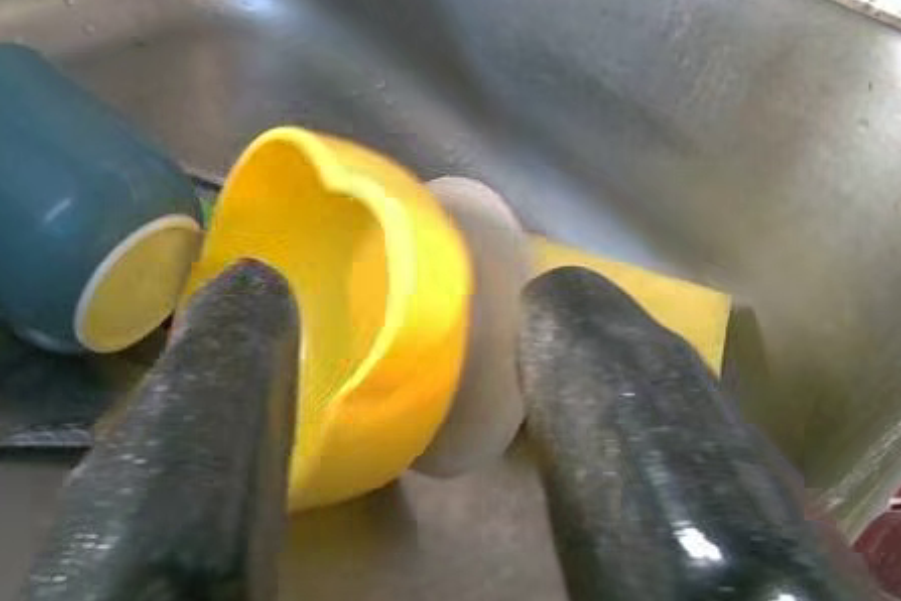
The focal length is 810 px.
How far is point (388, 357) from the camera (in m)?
0.191
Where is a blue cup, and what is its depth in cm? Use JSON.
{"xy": [55, 222], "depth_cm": 24.5}
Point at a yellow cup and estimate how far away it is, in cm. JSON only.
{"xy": [363, 382], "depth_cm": 19.3}
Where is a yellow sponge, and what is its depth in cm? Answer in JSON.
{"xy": [690, 311], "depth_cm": 28.2}
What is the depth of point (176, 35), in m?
0.420
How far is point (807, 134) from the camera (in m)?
0.246
